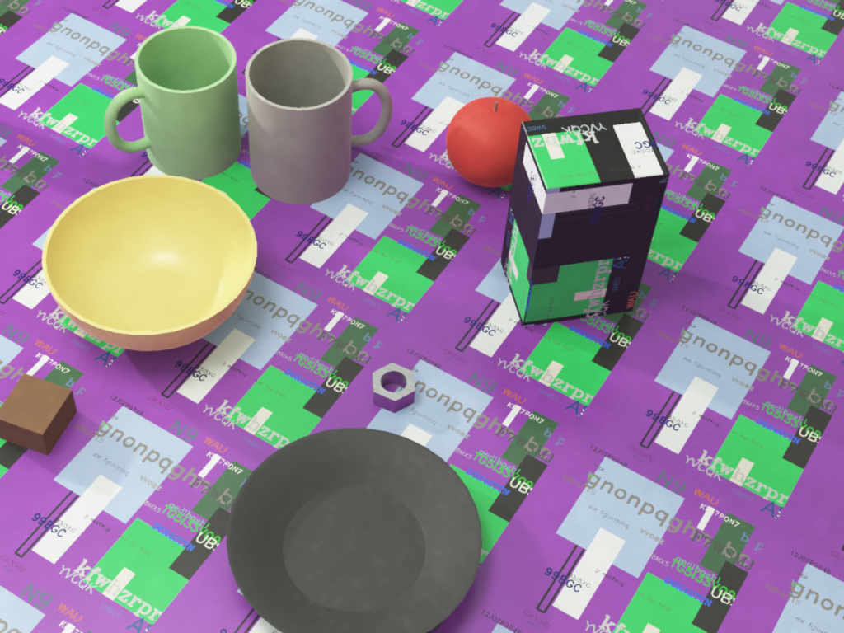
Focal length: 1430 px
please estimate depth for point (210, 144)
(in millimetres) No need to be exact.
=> 1233
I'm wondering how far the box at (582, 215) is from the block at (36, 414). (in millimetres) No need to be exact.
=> 435
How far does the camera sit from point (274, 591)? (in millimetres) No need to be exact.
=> 1001
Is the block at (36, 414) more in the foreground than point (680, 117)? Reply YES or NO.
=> YES
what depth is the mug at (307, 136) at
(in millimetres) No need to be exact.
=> 1185
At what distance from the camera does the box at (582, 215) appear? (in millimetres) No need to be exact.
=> 1080
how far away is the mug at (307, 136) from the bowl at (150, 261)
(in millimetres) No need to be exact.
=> 167
